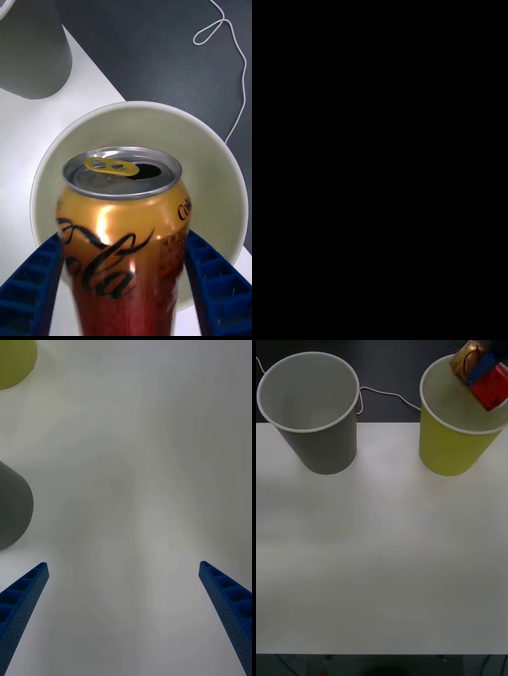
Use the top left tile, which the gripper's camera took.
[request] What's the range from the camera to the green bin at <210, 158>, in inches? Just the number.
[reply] 8.7
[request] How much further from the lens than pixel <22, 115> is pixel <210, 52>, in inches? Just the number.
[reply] 25.9
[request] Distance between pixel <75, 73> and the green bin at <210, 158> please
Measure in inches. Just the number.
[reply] 13.6
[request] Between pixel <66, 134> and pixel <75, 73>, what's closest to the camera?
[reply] pixel <66, 134>
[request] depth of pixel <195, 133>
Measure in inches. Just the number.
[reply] 8.2
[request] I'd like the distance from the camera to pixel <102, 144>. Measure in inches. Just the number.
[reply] 11.3
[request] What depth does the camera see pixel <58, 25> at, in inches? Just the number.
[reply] 12.5
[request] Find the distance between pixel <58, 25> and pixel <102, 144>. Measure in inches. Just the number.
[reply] 8.2
